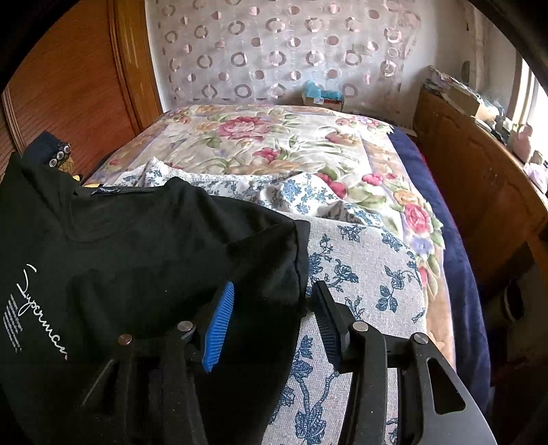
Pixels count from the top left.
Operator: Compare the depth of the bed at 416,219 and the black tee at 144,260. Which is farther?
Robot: bed
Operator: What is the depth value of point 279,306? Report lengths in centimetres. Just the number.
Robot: 11.3
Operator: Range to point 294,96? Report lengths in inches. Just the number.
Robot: 59.2
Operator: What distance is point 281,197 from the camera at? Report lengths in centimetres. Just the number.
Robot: 45.3
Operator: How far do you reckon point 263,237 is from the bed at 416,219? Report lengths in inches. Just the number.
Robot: 21.4
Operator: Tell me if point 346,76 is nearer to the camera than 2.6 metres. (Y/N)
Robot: Y
